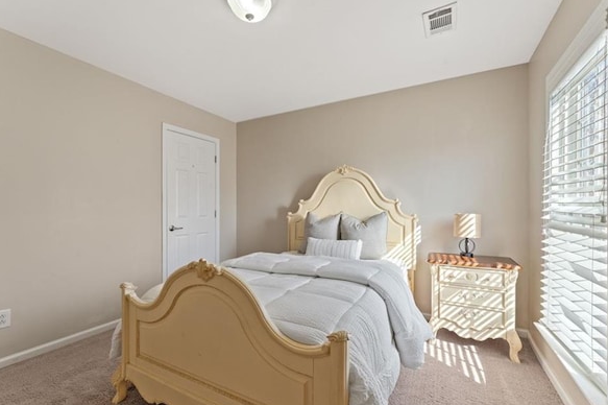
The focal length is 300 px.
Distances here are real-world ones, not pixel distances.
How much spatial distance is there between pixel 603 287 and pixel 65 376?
10.3ft

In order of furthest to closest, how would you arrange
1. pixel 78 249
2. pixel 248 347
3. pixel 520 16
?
pixel 78 249, pixel 520 16, pixel 248 347

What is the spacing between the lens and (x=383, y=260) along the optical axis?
105 inches

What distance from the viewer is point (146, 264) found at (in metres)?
3.10

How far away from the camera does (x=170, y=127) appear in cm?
333

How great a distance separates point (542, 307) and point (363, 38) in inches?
91.7

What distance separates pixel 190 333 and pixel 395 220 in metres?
2.19

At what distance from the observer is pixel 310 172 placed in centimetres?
365

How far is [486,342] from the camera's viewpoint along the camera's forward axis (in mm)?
2511

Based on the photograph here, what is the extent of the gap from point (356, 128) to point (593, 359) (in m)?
2.65

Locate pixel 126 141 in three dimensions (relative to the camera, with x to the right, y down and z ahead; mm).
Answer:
(-1740, -600, 2924)

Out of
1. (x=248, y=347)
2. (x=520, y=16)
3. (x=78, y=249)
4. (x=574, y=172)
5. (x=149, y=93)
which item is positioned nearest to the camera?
(x=248, y=347)

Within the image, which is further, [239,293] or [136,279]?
[136,279]

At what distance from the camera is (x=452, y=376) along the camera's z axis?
2018 millimetres

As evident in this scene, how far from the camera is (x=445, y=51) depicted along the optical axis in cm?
243

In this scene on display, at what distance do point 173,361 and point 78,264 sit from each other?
165 cm

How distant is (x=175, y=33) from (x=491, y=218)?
3.08m

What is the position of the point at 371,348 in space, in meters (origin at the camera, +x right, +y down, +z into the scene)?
(0.32, 0.68, 1.39)

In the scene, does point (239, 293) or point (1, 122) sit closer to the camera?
point (239, 293)

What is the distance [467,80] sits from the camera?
285 cm

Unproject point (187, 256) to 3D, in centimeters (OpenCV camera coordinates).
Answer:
(-141, 65, 359)

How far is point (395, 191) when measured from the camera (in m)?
3.13

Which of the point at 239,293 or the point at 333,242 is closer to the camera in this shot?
the point at 239,293
